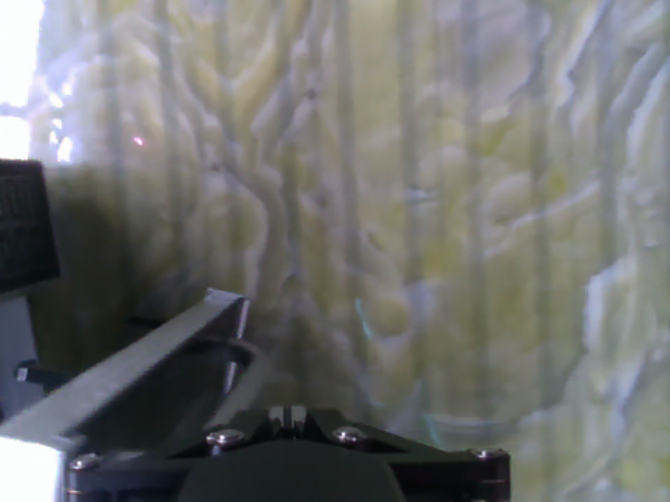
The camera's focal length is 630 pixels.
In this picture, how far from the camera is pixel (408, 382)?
42.8 centimetres

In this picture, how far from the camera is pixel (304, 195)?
42.1 centimetres

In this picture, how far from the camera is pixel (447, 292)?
42.1 centimetres

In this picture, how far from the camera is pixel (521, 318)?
41.9 centimetres

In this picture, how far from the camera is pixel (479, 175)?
41.2 centimetres

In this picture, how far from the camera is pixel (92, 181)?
43.0 centimetres

